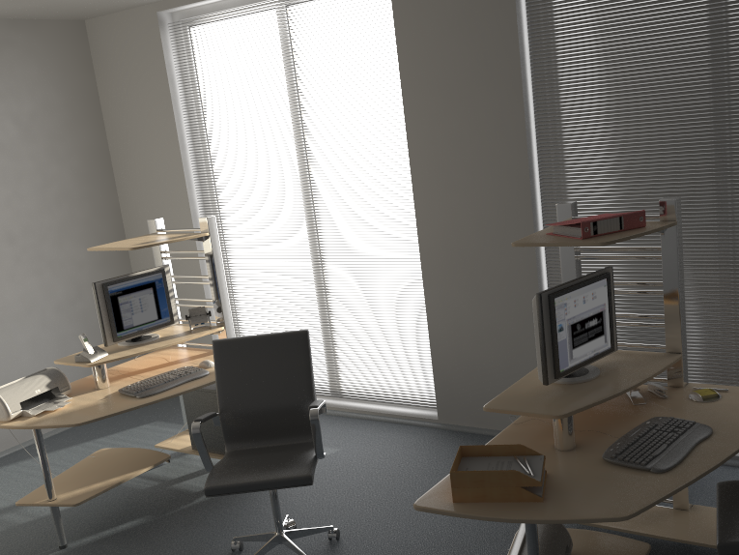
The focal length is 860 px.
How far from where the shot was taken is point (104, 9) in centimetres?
628

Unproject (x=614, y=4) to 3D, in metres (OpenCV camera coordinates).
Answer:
(1.27, -1.41, 4.44)

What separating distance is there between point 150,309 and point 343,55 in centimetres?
204

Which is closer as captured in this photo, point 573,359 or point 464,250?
point 573,359

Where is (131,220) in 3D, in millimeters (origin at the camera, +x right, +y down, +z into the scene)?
(-1890, -447, 6936)

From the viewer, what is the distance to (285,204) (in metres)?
6.05

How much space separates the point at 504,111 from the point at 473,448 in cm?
239

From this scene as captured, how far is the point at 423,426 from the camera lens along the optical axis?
5.66m

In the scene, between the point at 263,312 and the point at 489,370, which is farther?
the point at 263,312

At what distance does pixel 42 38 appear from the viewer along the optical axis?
6425 millimetres

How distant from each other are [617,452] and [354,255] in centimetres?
301

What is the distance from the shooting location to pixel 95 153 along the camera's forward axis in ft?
22.3

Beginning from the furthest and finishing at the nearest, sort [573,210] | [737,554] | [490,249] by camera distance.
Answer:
[490,249] > [573,210] > [737,554]

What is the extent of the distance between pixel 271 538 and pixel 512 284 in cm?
202

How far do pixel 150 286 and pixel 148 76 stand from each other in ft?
6.65

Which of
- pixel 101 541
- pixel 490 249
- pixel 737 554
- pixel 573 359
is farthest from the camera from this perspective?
pixel 490 249

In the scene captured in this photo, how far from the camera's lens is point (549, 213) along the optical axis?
491cm

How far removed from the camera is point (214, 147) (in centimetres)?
632

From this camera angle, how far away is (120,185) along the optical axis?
6918 mm

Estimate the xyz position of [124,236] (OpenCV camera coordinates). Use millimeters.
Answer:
(-1974, -328, 7013)

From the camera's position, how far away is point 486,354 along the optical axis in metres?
5.28

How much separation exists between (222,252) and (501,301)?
2.38m

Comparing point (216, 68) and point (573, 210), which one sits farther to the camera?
point (216, 68)
